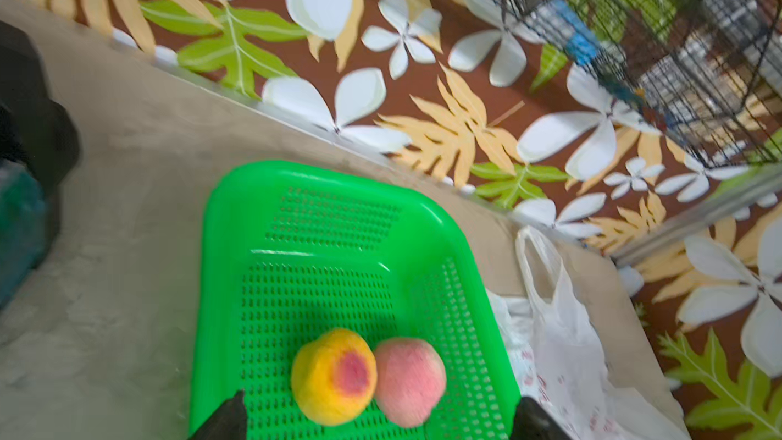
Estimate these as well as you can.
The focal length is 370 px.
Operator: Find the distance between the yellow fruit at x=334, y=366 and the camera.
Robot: 0.287 metres.
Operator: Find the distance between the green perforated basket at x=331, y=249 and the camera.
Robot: 0.410 metres.
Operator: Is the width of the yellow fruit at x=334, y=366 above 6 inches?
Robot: No.
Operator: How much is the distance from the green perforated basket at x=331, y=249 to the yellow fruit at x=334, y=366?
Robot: 0.144 metres.
